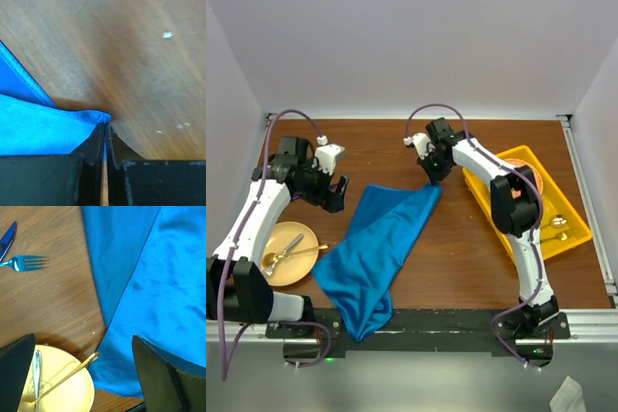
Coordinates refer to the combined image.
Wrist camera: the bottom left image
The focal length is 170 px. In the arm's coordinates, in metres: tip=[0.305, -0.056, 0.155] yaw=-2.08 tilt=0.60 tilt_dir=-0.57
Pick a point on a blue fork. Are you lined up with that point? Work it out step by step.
Blue fork: at (22, 262)
Where the gripper would land if lowered straight down: (82, 304)
Error right in the image ~ -0.092 m
Error up in the image ~ 0.068 m
Image right, in the arm's axes = (cos(yaw), sin(yaw)) = (cos(-2.08), sin(-2.08)) = (-0.487, -0.873)
Image up, in the arm's axes = (-sin(yaw), cos(yaw)) = (0.873, -0.487)
Move = error right * image right + error up * image up = -0.092 * (-0.487, -0.873) + 0.068 * (0.873, -0.487) = (0.104, 0.047) m
Target = tip + move = (0.305, -0.056) + (0.104, 0.047) = (0.409, -0.009) m
Length of the move = sqrt(0.104**2 + 0.047**2) = 0.114 m
Lined up (within 0.02 m)? 0.114 >= 0.02, so no
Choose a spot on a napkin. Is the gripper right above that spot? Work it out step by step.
Napkin: at (166, 283)
Where the gripper would land if lowered straight down: (82, 304)
Error right in the image ~ 0.144 m
Error up in the image ~ 0.036 m
Image right, in the arm's axes = (cos(yaw), sin(yaw)) = (cos(-2.08), sin(-2.08)) = (-0.487, -0.873)
Image up, in the arm's axes = (-sin(yaw), cos(yaw)) = (0.873, -0.487)
Move = error right * image right + error up * image up = 0.144 * (-0.487, -0.873) + 0.036 * (0.873, -0.487) = (-0.039, -0.143) m
Target = tip + move = (0.305, -0.056) + (-0.039, -0.143) = (0.266, -0.199) m
Length of the move = sqrt((-0.039)**2 + (-0.143)**2) = 0.148 m
Lined up (within 0.02 m)? 0.148 >= 0.02, so no
